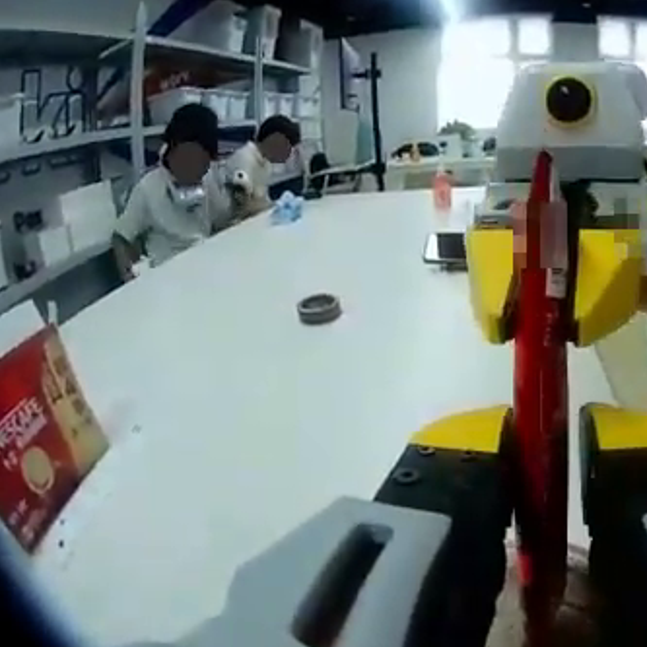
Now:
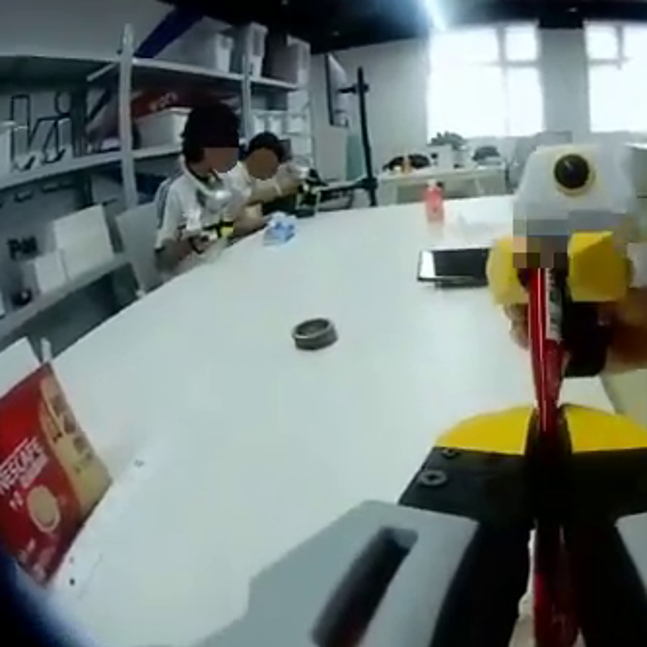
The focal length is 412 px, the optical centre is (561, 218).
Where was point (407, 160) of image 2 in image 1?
[416, 147]
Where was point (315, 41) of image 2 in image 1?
[329, 26]
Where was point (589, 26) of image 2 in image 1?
[602, 22]
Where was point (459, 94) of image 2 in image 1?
[471, 84]
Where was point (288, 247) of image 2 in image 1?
[295, 227]
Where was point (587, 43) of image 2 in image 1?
[600, 39]
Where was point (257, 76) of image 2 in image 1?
[269, 58]
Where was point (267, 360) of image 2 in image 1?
[270, 334]
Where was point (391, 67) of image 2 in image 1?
[404, 54]
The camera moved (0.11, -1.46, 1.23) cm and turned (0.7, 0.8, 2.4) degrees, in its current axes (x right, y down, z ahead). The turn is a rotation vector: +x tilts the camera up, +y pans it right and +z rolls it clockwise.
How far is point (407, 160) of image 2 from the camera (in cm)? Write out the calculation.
Same point in image 1: (416, 147)
Lens distortion: too large to triangulate
Depth by eye ~ 337.1 cm
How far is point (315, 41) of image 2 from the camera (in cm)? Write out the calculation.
Same point in image 1: (329, 26)
Lens distortion: too large to triangulate
Depth by eye ~ 415.9 cm
